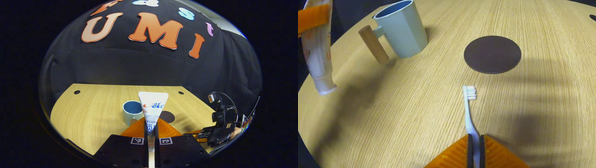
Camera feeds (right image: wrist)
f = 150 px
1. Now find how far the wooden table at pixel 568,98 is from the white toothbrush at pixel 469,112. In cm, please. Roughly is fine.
I'd say 12cm.
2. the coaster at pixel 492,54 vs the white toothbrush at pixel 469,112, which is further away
The coaster, I'd say.
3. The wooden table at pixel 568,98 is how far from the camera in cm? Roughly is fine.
12cm or so.
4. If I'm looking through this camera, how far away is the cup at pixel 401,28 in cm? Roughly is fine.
About 19cm from the camera.
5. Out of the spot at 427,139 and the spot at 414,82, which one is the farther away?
The spot at 414,82 is more distant.
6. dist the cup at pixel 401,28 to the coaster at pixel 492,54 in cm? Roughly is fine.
My estimate is 14cm.
